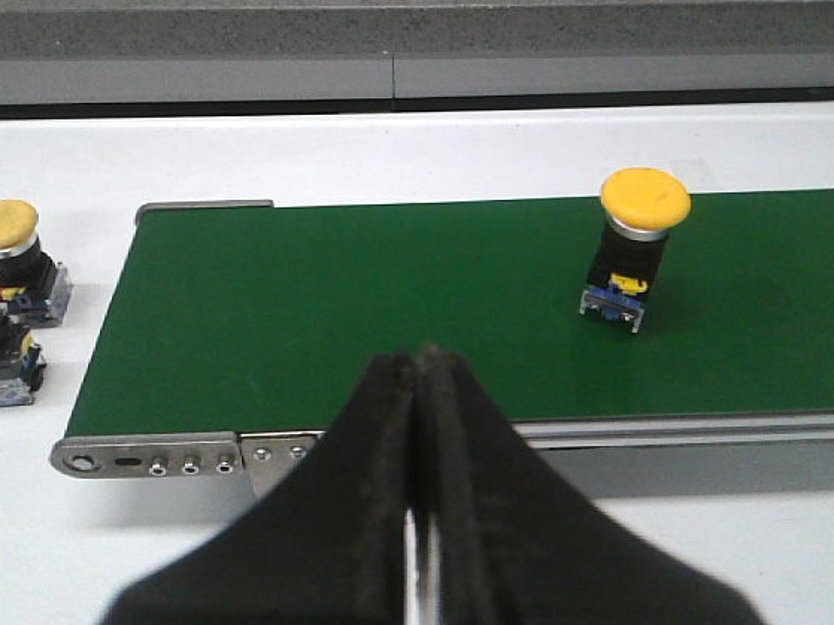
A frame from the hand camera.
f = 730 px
### Before I do anything, I need to know how wide the yellow button near [645, 199] is. Answer in a sentence.
The real-world width of the yellow button near [645, 199] is close to 3.7 cm.

### How far does the camera sit from the yellow button near [645, 199]? Answer in a sentence.
Looking through the camera, the yellow button near [645, 199] is about 32.4 cm away.

